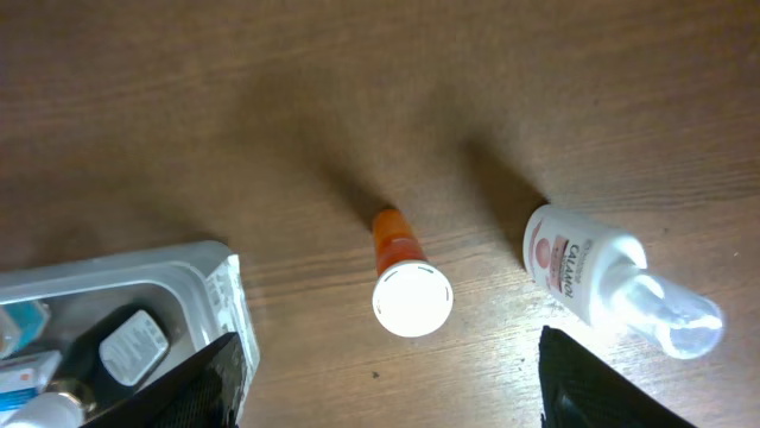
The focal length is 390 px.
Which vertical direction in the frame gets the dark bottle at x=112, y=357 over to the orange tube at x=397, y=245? Up
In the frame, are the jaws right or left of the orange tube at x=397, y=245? Left
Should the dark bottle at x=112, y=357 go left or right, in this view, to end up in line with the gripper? Right
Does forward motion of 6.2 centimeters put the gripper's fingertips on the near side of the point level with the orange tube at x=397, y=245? Yes
